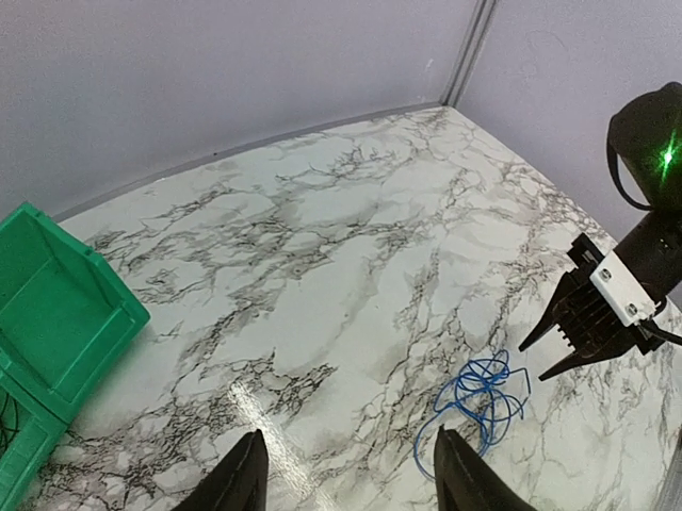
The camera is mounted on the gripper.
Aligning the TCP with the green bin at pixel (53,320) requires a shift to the left.
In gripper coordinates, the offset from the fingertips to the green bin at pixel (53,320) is 29.0 cm to the left, 7.7 cm down and 15.7 cm forward.
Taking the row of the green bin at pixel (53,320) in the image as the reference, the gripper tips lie below it.
